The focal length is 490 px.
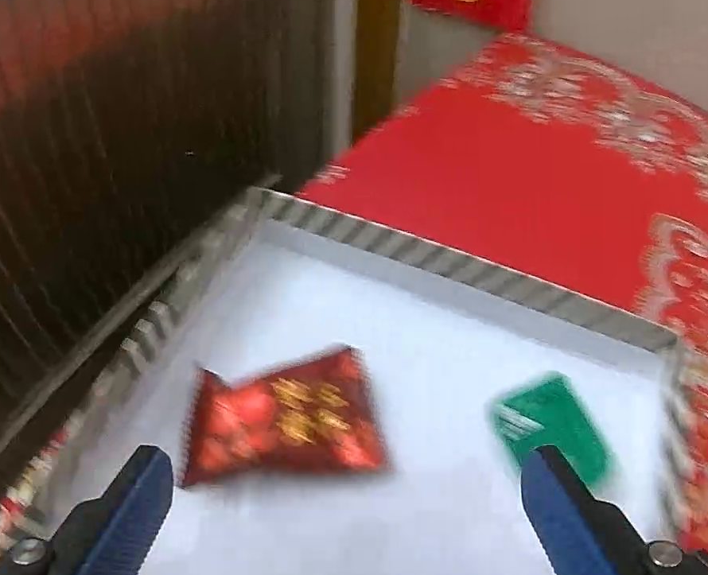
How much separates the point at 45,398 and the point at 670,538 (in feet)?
1.683

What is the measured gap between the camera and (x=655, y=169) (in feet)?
1.164

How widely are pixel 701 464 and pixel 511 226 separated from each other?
0.177 meters

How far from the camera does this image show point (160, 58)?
388 mm

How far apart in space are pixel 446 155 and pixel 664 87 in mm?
403

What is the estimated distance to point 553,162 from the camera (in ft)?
1.115

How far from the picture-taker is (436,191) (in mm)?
304

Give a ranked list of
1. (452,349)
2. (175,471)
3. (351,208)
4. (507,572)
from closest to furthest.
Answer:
(507,572) → (175,471) → (452,349) → (351,208)

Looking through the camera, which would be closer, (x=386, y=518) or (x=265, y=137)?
(x=386, y=518)

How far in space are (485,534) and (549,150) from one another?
0.292m

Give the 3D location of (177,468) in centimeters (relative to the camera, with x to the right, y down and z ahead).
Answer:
(-7.1, 7.2, 17.8)

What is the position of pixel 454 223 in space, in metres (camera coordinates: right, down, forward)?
(0.059, -0.038, 0.284)

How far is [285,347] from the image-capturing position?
0.716 feet

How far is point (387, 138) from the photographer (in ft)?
1.117

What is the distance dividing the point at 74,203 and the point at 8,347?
143mm

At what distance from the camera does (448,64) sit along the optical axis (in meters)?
0.650

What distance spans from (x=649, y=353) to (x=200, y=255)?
8.42 inches

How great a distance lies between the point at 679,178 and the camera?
35.2 centimetres

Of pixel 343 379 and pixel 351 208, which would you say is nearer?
pixel 343 379

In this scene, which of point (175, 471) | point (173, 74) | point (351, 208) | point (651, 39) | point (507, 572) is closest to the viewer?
point (507, 572)

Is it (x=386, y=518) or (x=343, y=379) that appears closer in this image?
(x=386, y=518)

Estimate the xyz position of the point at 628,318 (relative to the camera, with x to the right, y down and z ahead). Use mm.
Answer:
(125, 12, 198)

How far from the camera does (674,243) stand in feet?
0.961
